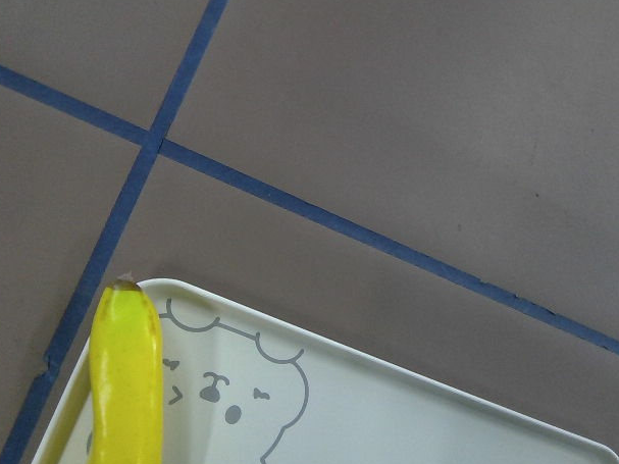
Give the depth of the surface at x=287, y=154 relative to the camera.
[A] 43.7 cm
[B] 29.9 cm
[B]
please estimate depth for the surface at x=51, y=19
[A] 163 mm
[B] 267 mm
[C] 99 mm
[B]
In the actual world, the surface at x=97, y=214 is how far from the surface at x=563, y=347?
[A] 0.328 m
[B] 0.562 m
[A]
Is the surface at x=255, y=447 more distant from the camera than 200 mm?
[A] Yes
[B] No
[A]
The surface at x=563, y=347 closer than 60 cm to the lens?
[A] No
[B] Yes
[B]
